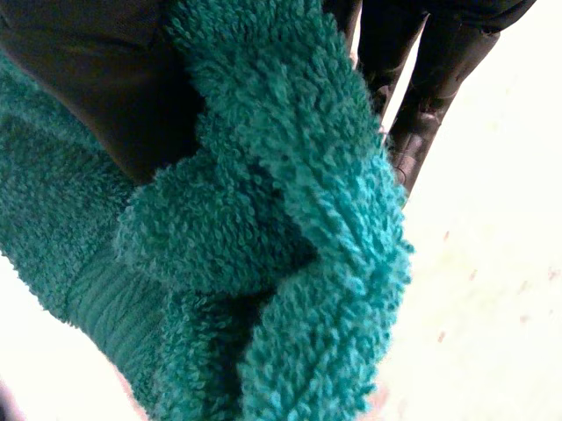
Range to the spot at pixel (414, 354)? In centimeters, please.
approx. 44.4 cm
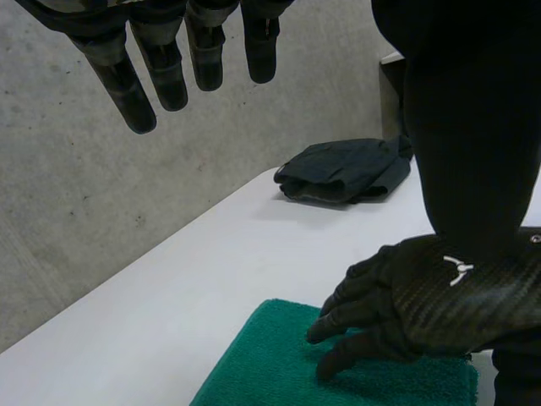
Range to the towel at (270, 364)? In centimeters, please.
approx. 30.9 cm
